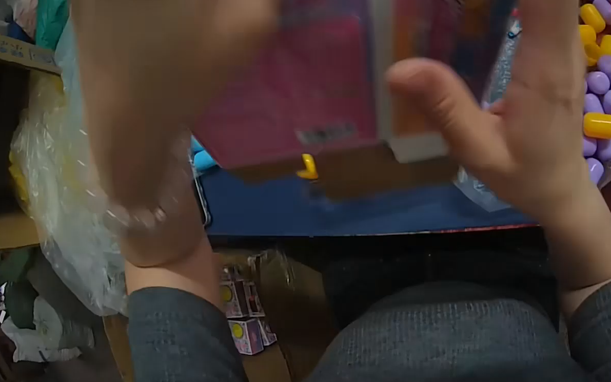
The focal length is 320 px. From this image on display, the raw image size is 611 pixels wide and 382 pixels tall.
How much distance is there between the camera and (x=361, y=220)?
437 millimetres

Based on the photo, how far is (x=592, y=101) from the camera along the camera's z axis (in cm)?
27.0

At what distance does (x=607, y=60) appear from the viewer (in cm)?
24.1

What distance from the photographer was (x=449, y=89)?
0.316ft

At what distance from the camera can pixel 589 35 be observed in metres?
0.263

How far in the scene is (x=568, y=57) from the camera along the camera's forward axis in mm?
73

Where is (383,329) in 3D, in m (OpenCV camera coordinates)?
(0.065, 0.126, 0.262)

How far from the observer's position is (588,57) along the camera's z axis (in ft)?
0.882

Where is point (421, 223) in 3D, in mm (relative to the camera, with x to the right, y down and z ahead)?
(153, 45, 404)

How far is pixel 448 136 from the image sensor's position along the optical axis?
107 millimetres

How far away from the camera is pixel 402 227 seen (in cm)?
41.0
